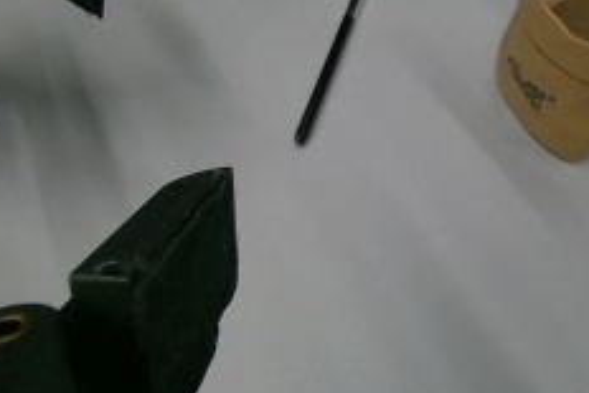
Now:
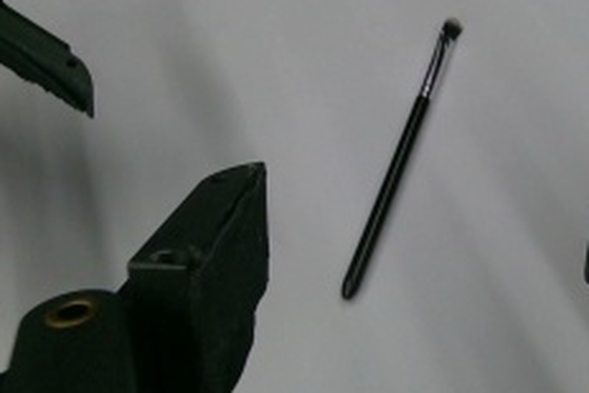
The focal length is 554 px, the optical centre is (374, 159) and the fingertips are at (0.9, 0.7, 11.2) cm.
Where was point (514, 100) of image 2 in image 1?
[416, 13]
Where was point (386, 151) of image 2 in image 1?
[323, 52]
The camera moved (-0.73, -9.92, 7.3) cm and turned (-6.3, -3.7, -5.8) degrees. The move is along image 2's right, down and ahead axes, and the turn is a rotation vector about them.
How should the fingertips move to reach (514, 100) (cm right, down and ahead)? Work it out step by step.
Match in image 1: (416, 13)
Lens distortion: small
Without the rotation = (416, 13) rotated by (6.3, 3.7, 5.8) degrees = (473, -49)
Disparity in y = -49 - 100 = -149 px
Pixels from centre = -49 - 159 = -208 px
Depth = (focal length × move down - pixels from centre × move ahead) / disparity = (554 × (-9.92) - (-208) × 7.3) / (-149) = (-5495.68 - (-1518.4)) / (-149) = -3977.28 / (-149) = 26.7 cm
Right of the camera = (x - centre x) × depth / focal length = (514 - 374) × 26.7 / 554 = 6.7 cm
Down from the camera = (y - centre y) × depth / focal length = (100 - 159) × 26.7 / 554 = -2.8 cm
From the fingertips = (right, down, depth) - fingertips = (6.7, -2.8, 26.7) - (0.9, 0.7, 11.2) = (5.8, -3.5, 15.5) cm
Between the fingers? no
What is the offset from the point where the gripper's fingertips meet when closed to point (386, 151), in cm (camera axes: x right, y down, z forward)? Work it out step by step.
Match in image 1: (323, 52)
Lens distortion: small
Without the rotation = (323, 52) rotated by (6.3, 3.7, 5.8) degrees = (372, -15)
Disparity in y = -15 - 151 = -166 px
Pixels from centre = -15 - 159 = -174 px
Depth = (focal length × move down - pixels from centre × move ahead) / disparity = (554 × (-9.92) - (-174) × 7.3) / (-166) = (-5495.68 - (-1270.2)) / (-166) = -4225.48 / (-166) = 25.5 cm
Right of the camera = (x - centre x) × depth / focal length = (386 - 374) × 25.5 / 554 = 0.6 cm
Down from the camera = (y - centre y) × depth / focal length = (151 - 159) × 25.5 / 554 = -0.4 cm
From the fingertips = (right, down, depth) - fingertips = (0.6, -0.4, 25.5) - (0.9, 0.7, 11.2) = (-0.3, -1.1, 14.3) cm
Between the fingers? no
